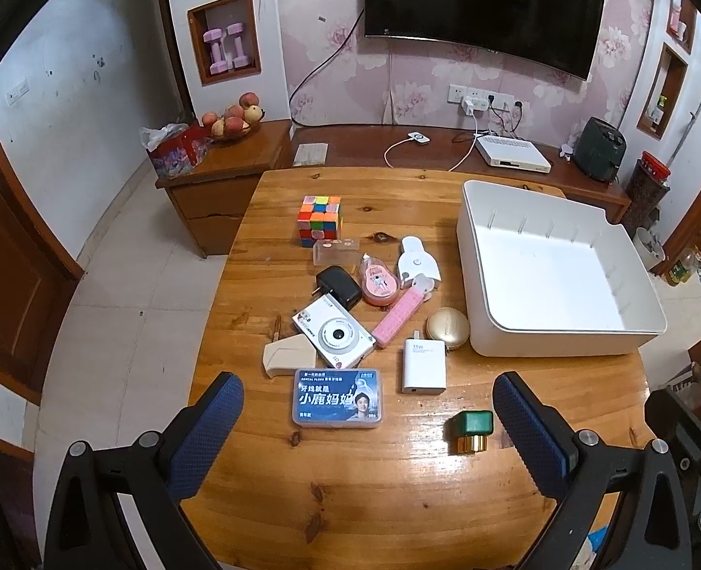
Input: In this image, which is closer: point (315, 522) or point (443, 186)?
Output: point (315, 522)
Input: Camera-to-point (245, 390) range, in cm?
Output: approximately 31.2 cm
Input: Please determine how far apart point (443, 186) and point (245, 390) are. [cm]
Output: approximately 47.1 cm
Input: Quick one: point (527, 196) nearer the lens than point (576, 336)? Return a boolean.
Output: false
Input: Would point (302, 148) be more than 200 cm from the camera in this shot? Return a boolean.
Output: false
